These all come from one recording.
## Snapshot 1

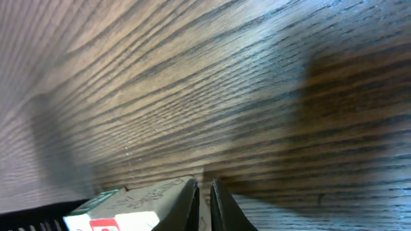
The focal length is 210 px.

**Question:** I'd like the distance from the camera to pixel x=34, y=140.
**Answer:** 19.5 cm

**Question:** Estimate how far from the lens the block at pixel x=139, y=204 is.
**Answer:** 9.9 cm

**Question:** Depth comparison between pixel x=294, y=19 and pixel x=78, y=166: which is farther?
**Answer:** pixel x=78, y=166

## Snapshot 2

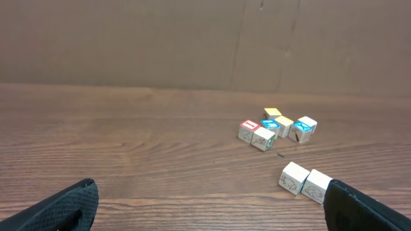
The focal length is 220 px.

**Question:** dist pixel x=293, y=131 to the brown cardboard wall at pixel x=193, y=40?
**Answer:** 33.5 cm

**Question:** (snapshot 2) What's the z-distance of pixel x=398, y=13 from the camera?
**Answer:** 57.7 cm

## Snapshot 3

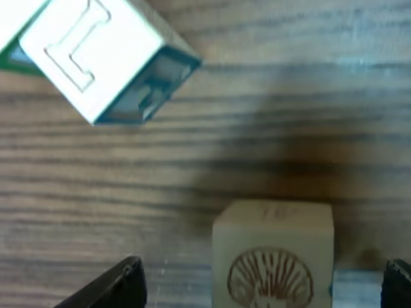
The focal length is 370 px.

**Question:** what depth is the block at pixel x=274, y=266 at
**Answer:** 8.5 cm

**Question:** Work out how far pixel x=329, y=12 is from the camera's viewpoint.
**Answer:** 10.7 cm

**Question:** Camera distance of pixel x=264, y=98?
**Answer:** 11.5 cm

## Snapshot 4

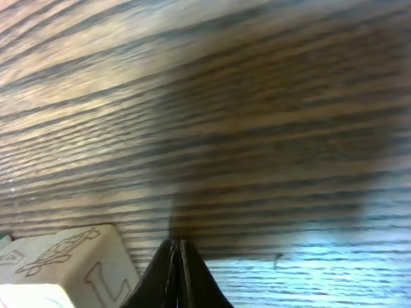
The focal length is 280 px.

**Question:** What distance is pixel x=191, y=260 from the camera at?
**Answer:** 7.6 cm

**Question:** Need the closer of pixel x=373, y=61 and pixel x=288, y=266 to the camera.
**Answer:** pixel x=373, y=61

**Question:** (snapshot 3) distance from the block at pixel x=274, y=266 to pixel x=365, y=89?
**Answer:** 6.0 cm

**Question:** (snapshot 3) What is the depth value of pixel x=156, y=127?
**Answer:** 12.7 cm

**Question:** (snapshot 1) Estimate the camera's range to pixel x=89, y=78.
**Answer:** 13.1 cm

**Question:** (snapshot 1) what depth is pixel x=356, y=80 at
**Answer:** 6.6 cm

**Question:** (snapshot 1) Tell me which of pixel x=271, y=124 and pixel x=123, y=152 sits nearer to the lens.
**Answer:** pixel x=271, y=124

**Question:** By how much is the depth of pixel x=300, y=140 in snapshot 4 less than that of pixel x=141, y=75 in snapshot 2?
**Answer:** 52.0 cm

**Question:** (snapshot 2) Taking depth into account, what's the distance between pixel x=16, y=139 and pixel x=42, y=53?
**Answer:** 28.2 cm

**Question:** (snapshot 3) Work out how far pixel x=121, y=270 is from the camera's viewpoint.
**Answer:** 8.9 cm

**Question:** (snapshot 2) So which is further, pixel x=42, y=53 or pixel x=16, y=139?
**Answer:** pixel x=42, y=53

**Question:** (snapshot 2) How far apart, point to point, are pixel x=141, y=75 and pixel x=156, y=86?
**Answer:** 5.0 cm

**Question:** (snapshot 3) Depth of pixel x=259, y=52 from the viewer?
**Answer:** 11.5 cm

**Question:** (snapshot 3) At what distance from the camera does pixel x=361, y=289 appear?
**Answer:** 11.1 cm

